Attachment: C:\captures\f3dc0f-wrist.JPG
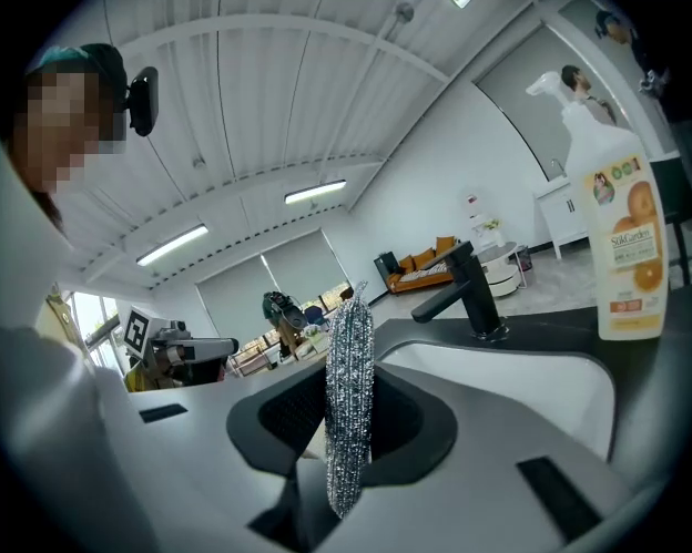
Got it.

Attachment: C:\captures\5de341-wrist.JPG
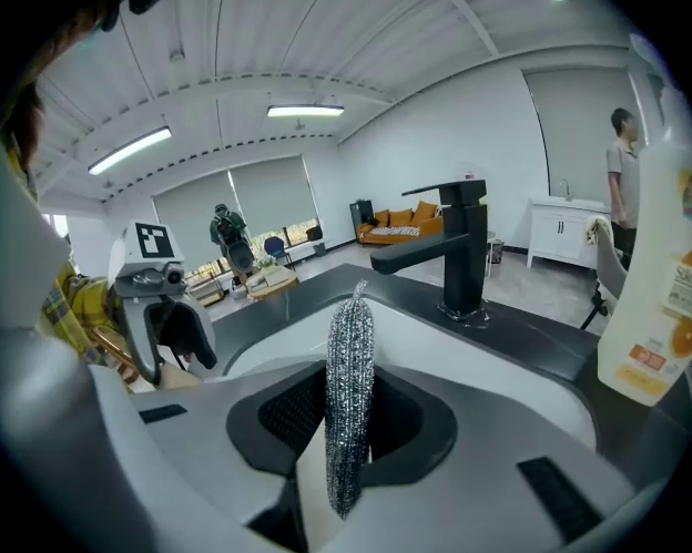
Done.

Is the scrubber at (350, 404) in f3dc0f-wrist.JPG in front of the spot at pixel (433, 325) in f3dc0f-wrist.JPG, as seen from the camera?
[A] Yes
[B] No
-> A
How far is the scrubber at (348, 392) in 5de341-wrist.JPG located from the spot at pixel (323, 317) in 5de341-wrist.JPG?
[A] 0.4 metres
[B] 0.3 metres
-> B
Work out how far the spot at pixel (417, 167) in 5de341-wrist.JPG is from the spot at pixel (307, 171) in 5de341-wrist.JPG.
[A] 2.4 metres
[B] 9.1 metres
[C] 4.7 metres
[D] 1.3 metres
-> A
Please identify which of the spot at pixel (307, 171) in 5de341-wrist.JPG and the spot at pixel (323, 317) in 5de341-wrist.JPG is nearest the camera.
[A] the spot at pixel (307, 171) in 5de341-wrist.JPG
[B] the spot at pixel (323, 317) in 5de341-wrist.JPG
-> B
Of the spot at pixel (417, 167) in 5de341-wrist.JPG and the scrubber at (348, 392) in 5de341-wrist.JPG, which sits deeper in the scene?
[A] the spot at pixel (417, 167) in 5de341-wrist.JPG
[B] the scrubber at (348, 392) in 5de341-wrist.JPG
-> A
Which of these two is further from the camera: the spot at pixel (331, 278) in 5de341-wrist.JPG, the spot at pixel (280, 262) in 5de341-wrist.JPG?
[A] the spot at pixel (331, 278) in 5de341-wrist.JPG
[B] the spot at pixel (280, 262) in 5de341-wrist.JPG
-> B
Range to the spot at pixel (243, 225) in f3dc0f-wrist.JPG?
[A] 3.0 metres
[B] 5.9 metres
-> A
